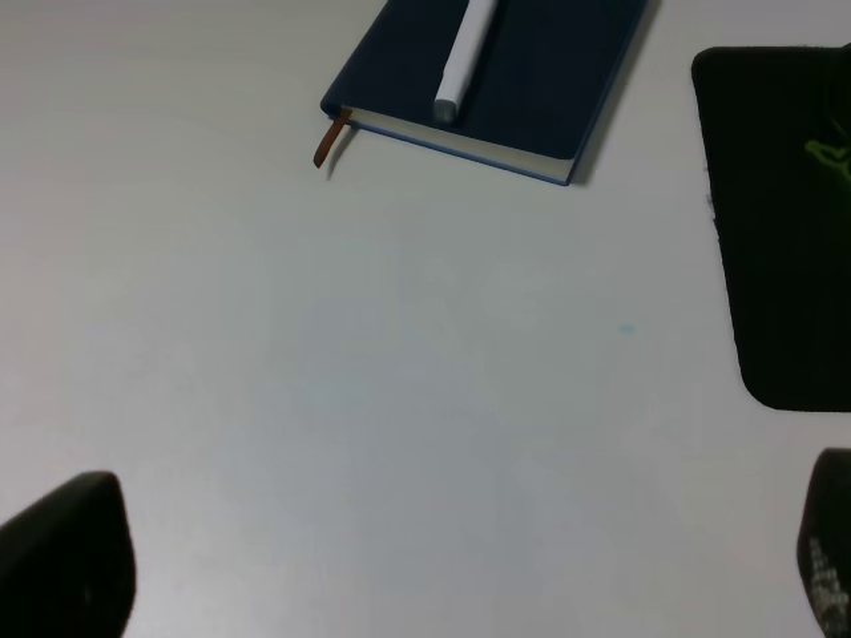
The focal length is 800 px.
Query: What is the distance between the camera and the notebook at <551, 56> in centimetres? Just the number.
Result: 48.5
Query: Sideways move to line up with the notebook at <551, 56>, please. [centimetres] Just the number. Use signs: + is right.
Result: 7.0
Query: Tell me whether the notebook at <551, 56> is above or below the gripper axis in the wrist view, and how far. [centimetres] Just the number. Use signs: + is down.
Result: -3.3
